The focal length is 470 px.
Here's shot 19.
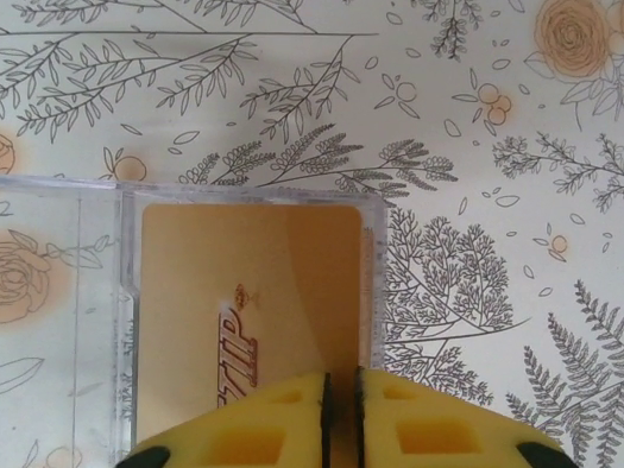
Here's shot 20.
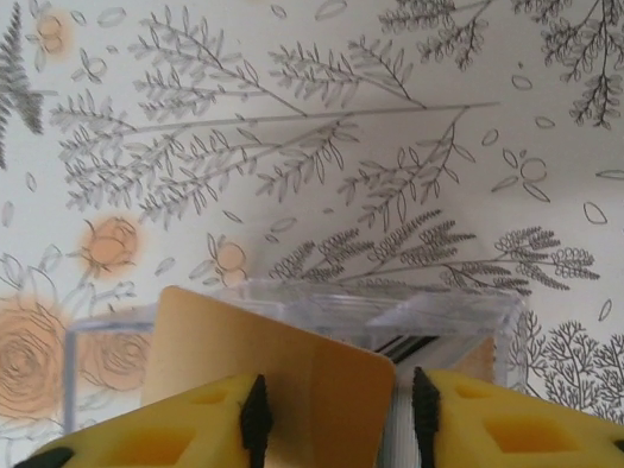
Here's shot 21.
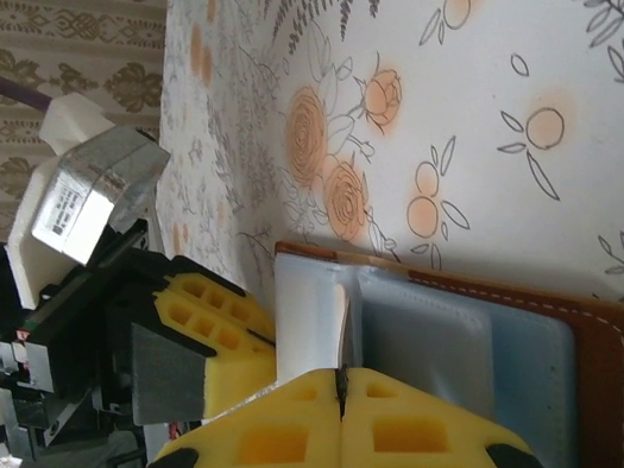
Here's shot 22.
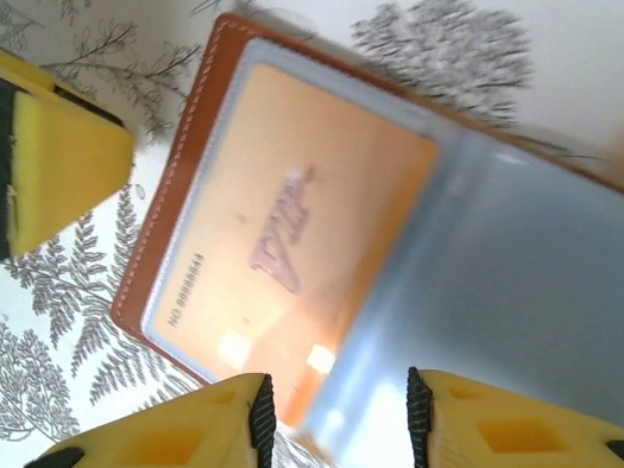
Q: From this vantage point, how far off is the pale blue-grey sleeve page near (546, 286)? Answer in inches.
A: About 4.0in
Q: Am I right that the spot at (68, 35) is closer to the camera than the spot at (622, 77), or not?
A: No
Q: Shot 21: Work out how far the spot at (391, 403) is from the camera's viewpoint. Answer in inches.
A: About 3.0in
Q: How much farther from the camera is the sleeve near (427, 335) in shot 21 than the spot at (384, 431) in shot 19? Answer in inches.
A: 1.8in
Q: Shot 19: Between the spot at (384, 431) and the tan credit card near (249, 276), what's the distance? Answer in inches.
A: About 1.7in
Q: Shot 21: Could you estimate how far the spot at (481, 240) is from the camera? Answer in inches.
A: About 4.1in
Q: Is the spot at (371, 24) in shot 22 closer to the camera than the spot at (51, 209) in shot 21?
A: Yes
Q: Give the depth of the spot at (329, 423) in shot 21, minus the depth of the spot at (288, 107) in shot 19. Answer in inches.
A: -4.0in
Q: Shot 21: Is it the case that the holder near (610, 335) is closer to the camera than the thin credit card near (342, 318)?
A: Yes
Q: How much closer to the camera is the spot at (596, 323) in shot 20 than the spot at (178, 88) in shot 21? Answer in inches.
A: 11.1in
